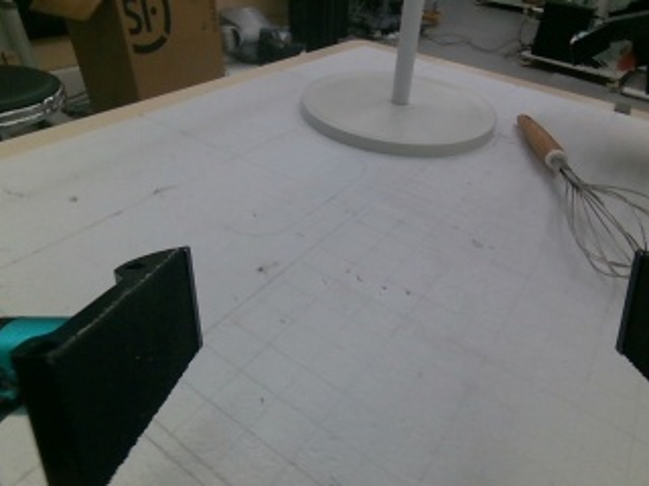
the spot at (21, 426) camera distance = 8 inches
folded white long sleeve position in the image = Not visible
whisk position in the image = (601, 207)
